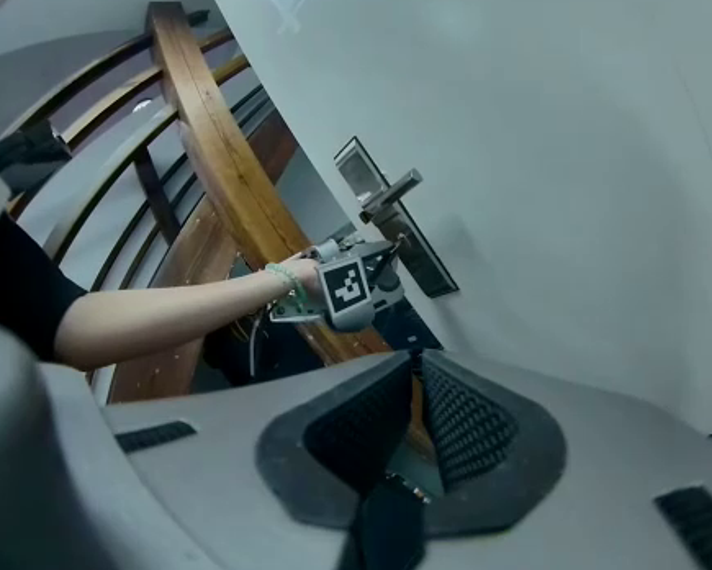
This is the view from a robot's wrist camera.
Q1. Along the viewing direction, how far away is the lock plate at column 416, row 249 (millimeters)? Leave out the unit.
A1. 440

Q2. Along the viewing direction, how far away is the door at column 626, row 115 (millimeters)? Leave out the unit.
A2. 135

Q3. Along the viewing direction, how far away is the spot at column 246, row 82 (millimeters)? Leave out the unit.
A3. 2178

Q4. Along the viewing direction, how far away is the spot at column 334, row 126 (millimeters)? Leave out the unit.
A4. 400

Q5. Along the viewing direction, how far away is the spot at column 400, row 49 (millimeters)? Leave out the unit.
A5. 255

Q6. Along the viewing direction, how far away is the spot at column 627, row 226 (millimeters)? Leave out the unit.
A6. 203

